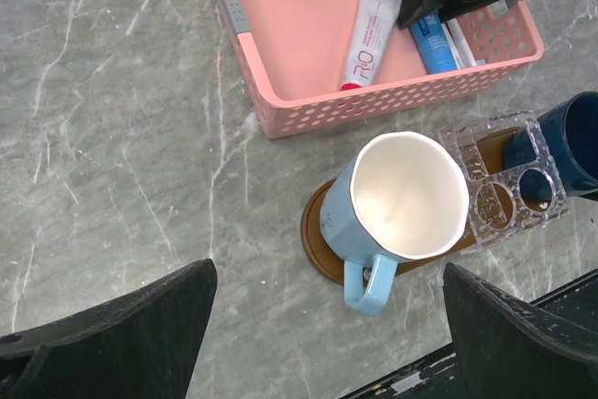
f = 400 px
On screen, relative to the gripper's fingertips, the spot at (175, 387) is lower.
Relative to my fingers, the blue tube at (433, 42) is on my right.
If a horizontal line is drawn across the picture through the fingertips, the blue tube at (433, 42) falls above it.
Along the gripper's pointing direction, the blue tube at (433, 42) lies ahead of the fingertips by 338 mm.
